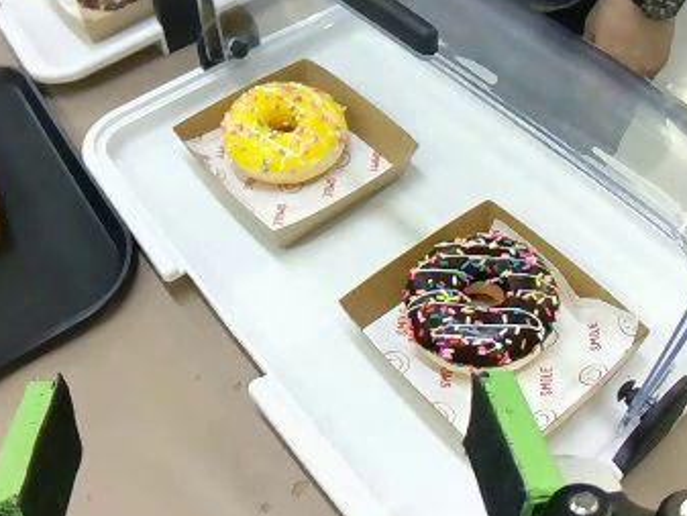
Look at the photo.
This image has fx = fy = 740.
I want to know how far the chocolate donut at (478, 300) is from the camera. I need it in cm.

41.0 cm or so.

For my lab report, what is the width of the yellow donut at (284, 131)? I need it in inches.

The yellow donut at (284, 131): about 3.5 in.

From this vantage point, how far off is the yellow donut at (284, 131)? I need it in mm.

The camera is 534 mm from the yellow donut at (284, 131).

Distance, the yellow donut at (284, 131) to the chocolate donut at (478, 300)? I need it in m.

About 0.197 m apart.

